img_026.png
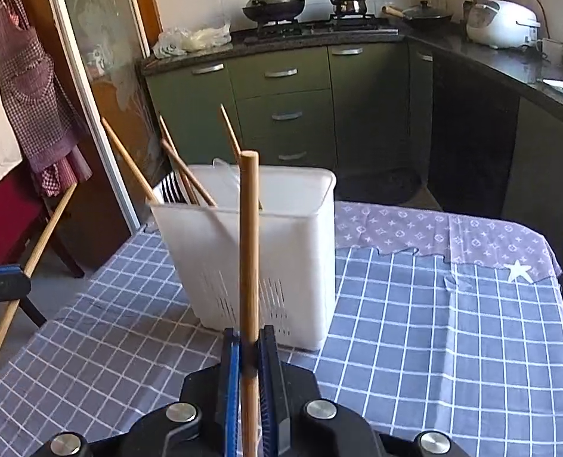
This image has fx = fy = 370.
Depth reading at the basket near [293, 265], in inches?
It's roughly 10.4 inches from the lens.
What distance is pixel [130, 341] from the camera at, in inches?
Close to 14.3 inches.
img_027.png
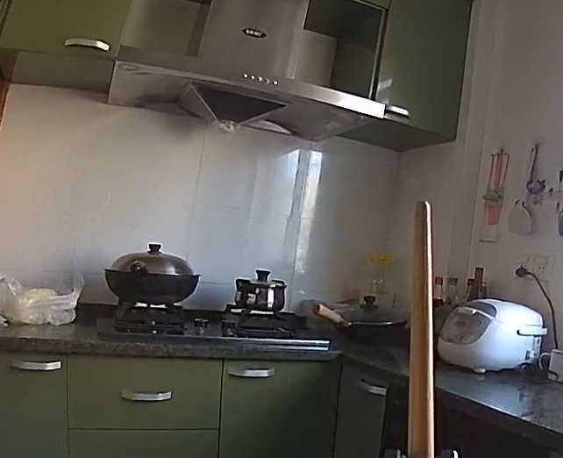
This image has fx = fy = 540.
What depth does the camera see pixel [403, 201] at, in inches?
I'd estimate 93.4 inches.
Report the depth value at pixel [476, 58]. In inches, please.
About 82.0 inches.
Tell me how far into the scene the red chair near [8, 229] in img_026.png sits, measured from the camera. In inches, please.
Around 43.8 inches.
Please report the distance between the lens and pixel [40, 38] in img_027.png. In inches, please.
Roughly 61.0 inches.
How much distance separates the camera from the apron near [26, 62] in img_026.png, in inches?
Somewhere near 36.3 inches.
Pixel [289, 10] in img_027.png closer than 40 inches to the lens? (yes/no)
no
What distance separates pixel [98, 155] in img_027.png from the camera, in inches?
Roughly 78.0 inches from the viewpoint.
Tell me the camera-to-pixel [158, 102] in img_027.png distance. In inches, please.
77.8 inches or so.
